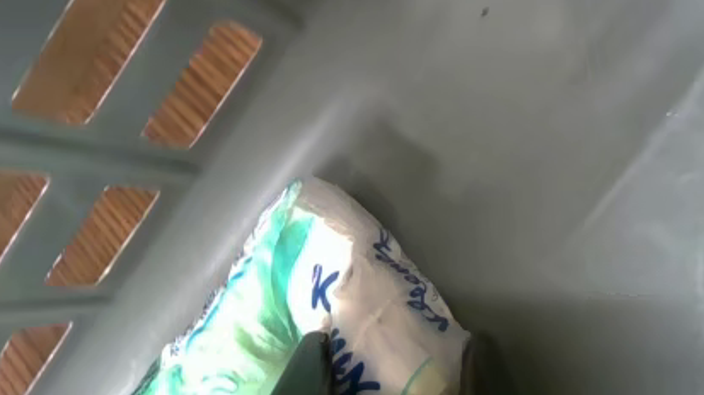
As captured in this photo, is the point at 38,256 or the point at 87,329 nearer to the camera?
the point at 38,256

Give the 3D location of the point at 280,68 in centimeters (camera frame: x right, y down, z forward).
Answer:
(-1.4, -2.5, 10.9)

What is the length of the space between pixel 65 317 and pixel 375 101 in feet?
0.260

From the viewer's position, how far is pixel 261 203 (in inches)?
4.70

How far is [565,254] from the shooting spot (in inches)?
3.88

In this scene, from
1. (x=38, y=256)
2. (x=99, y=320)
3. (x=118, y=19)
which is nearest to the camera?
(x=118, y=19)

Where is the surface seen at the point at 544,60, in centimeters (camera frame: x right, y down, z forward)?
(3.5, -2.5, 9.9)

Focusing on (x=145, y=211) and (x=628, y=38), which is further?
(x=145, y=211)

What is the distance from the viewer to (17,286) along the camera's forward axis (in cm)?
10.5

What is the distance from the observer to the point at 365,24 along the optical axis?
0.107 metres

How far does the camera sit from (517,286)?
10.2 cm

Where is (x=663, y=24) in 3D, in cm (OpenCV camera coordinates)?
(5.3, -2.9, 9.1)

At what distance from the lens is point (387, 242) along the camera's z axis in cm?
9.9

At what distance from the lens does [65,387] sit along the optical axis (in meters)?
0.133

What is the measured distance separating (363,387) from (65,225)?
0.202 feet

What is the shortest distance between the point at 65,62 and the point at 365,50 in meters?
0.054

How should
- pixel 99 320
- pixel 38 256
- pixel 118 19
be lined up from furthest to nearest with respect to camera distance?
1. pixel 99 320
2. pixel 38 256
3. pixel 118 19

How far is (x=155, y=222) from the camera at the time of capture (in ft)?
0.383

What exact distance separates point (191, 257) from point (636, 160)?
0.298 feet

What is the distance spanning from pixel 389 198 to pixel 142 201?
0.161 ft

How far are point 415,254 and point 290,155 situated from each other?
1.30 inches

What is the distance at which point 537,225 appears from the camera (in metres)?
0.100

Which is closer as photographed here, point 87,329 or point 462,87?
point 462,87
